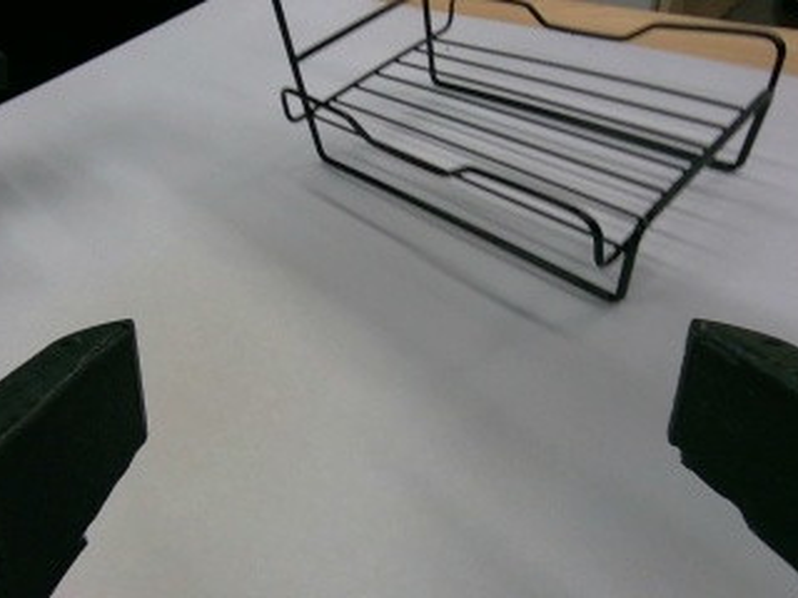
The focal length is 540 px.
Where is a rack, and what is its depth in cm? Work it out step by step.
Position in the image: (542, 143)
Endpoints: (288, 115), (731, 171)
Size in pixels = √((731 - 288)² + (171 - 115)²) = 447 px
True size ≈ 27.3 cm
Distance = focal length · true size / size in pixels = 540 · 27.3 / 447 = 33.0 cm
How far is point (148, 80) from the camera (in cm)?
48.9
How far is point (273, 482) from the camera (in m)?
0.203
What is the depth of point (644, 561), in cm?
16.1
